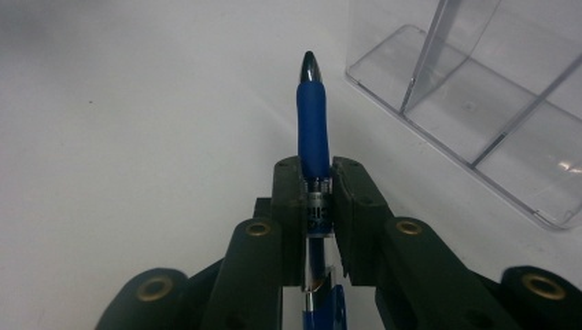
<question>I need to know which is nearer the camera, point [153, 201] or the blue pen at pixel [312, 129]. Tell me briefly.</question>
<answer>Going with the blue pen at pixel [312, 129].</answer>
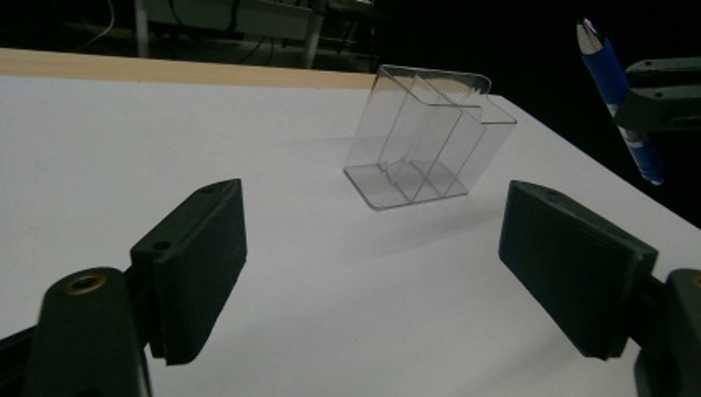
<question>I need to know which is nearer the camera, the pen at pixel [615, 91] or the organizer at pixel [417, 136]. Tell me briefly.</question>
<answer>Going with the pen.</answer>
